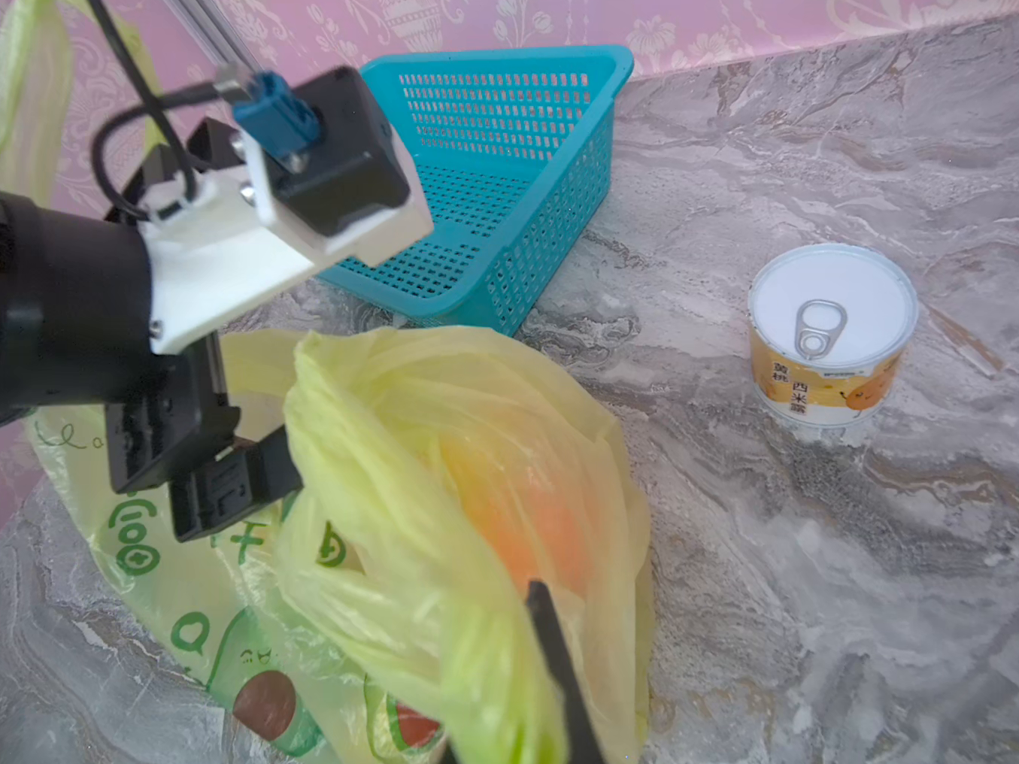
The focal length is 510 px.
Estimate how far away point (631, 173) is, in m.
0.468
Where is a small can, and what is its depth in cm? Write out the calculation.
Location: (830, 298)
Edge pixels: (833, 244), (833, 425)
Span in pixels = 425 - 244 = 181 px
Actual span ~ 9.3 cm
Distance = focal length * actual span / span in pixels = 510 * 9.3 / 181 = 26.2 cm
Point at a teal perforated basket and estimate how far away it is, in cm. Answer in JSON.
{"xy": [499, 119], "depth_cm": 51.1}
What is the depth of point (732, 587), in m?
0.259
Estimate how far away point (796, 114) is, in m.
0.434
